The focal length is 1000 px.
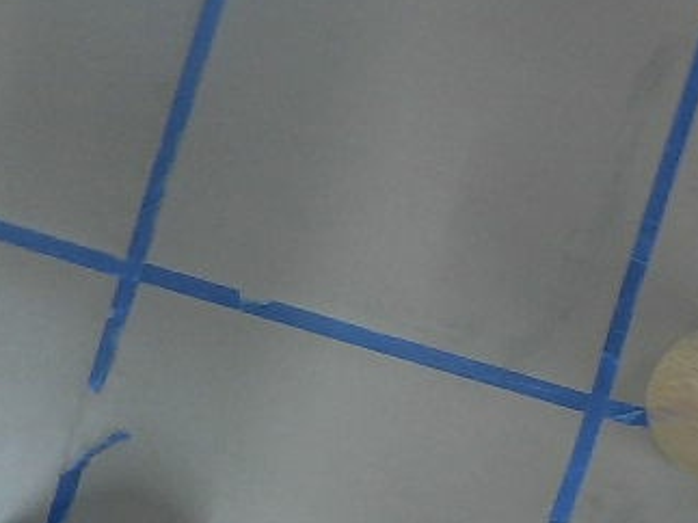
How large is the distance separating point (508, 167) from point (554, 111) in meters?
0.037

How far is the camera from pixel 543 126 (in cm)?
50.9

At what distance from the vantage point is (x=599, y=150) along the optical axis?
50.6cm

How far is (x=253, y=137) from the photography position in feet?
1.716

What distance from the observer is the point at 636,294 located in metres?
0.501

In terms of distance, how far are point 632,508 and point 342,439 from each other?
15.4 centimetres

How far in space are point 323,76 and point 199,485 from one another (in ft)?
0.713

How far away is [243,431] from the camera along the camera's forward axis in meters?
0.518

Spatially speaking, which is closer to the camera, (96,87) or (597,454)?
(597,454)

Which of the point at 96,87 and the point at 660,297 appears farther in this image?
the point at 96,87

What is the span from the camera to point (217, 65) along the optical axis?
52.6cm

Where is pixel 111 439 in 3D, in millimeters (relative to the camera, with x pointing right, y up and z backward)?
(-120, -91, -525)

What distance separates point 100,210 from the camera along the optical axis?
20.85 inches

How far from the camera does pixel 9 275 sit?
53.3 cm

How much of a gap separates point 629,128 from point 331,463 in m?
0.230

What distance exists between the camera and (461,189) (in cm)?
51.2

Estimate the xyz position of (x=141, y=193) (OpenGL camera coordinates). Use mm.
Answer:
(-103, 34, -528)

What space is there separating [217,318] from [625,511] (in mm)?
232

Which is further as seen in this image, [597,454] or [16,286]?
[16,286]

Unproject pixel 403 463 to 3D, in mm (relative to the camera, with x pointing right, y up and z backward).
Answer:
(27, -104, -509)

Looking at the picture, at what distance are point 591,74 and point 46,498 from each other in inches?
13.87
